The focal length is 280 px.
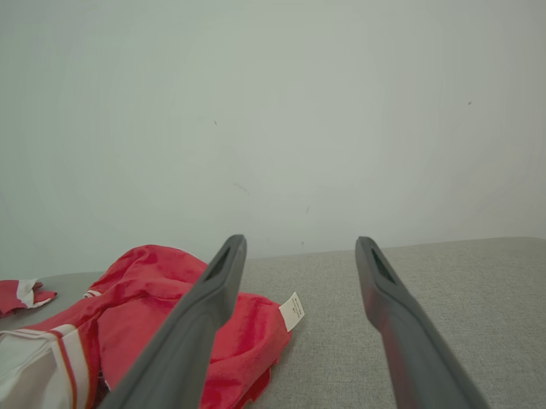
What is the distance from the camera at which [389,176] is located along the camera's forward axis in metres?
0.622

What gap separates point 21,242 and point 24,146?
334 mm

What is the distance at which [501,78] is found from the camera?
1.682 ft

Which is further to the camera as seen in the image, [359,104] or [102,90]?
[102,90]

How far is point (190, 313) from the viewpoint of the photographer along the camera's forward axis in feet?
0.249

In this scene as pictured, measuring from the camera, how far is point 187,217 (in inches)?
30.73

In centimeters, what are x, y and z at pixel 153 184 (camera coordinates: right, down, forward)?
(-31.0, -5.0, 77.4)

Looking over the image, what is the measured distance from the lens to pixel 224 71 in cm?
64.8

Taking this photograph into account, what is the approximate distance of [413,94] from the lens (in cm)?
56.3

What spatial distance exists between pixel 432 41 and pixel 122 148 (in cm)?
74.9

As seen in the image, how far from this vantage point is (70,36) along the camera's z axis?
27.81 inches

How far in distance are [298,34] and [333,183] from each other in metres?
0.315

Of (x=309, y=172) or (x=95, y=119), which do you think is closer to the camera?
(x=309, y=172)

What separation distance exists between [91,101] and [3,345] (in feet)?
2.216

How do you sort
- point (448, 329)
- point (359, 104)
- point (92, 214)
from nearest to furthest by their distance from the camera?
point (448, 329), point (359, 104), point (92, 214)

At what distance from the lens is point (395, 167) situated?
2.008ft

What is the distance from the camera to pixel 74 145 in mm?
794

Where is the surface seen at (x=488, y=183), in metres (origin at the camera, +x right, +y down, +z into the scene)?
(0.476, -0.050, 0.570)

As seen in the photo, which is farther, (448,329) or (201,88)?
(201,88)

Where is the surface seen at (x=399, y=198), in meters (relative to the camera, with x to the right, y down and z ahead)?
(0.295, -0.016, 0.629)

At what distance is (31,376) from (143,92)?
0.647m

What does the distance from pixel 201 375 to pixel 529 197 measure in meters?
0.764

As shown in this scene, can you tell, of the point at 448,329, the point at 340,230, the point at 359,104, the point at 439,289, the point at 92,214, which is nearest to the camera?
the point at 448,329
